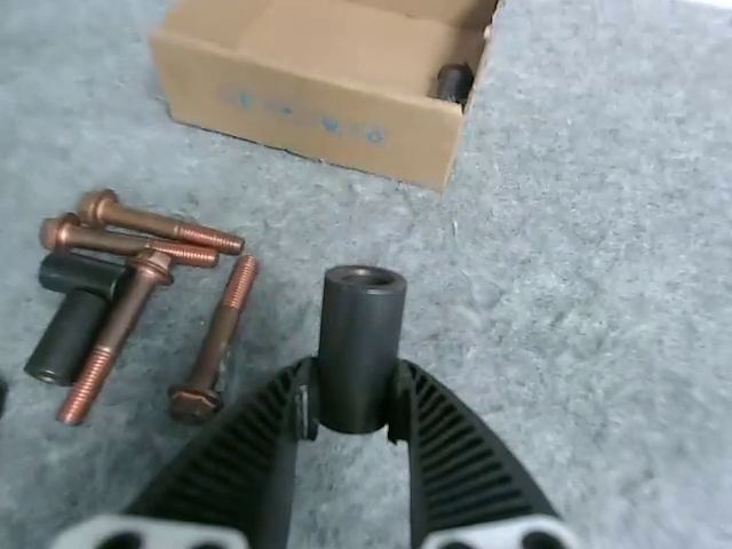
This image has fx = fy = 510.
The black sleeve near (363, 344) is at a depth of 11.2 centimetres.
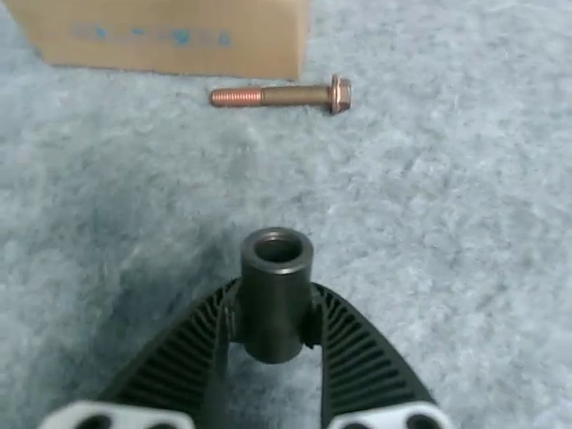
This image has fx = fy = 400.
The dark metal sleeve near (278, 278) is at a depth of 10.5 centimetres.
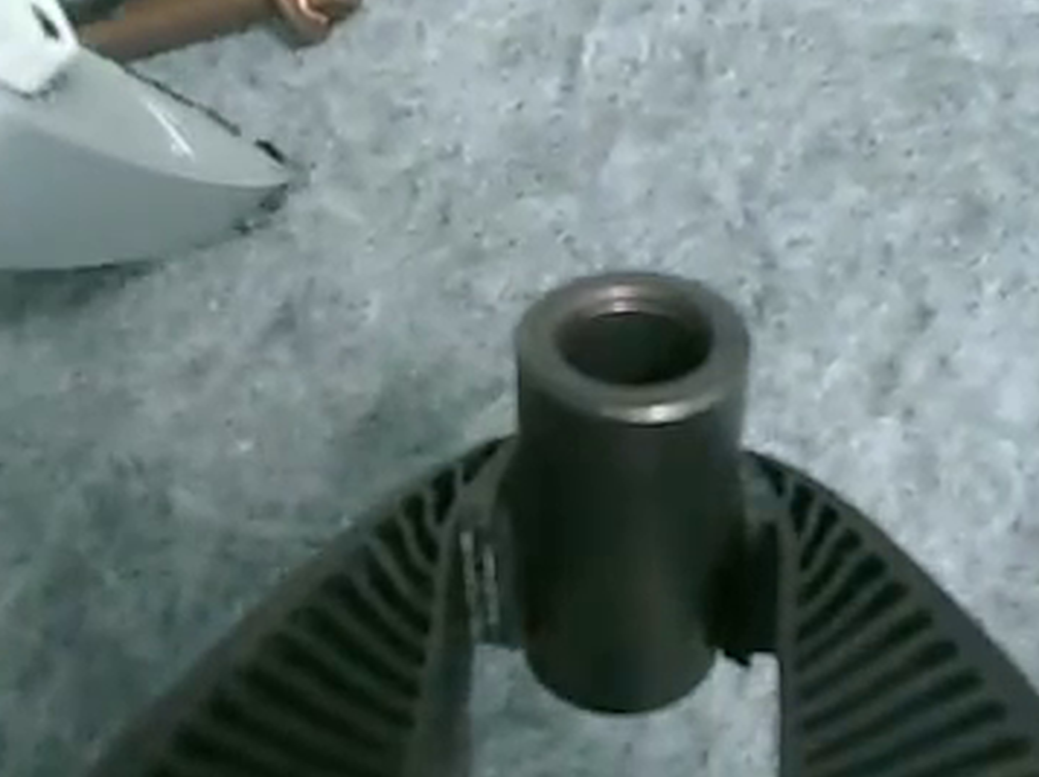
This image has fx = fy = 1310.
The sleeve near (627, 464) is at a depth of 10.5 centimetres.
